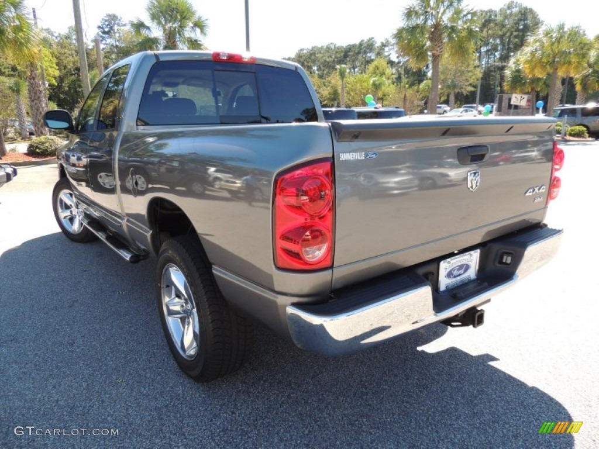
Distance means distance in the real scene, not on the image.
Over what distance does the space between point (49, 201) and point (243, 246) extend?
7.68 metres

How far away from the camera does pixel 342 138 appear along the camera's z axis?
1688mm

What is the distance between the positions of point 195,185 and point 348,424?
1.51 meters

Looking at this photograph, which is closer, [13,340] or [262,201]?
[262,201]

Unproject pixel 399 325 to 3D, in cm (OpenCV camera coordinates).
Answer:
(47, 48, 190)

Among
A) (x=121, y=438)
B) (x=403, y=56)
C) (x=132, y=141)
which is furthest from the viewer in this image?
(x=403, y=56)

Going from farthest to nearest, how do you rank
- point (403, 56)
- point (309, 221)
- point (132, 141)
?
point (403, 56) → point (132, 141) → point (309, 221)

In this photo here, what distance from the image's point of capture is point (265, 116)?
368 cm

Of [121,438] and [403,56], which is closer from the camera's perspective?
[121,438]

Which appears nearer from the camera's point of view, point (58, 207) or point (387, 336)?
point (387, 336)

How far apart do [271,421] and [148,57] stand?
2.81m

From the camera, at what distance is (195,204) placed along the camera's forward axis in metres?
2.18

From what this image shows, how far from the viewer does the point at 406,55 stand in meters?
19.9

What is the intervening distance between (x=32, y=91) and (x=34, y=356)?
63.4 feet

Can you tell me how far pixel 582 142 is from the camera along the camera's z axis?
1927 cm

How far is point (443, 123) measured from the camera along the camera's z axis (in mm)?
1938

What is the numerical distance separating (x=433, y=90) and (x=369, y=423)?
19659 mm

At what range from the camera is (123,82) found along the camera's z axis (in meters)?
3.35

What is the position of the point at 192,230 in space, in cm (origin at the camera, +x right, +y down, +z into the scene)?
(-69, 4, 262)

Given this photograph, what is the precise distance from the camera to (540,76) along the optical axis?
2455cm

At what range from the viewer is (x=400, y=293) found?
1859 millimetres

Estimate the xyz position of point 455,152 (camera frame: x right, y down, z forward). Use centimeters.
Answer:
(80, -37, 207)

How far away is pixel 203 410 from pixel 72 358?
114cm
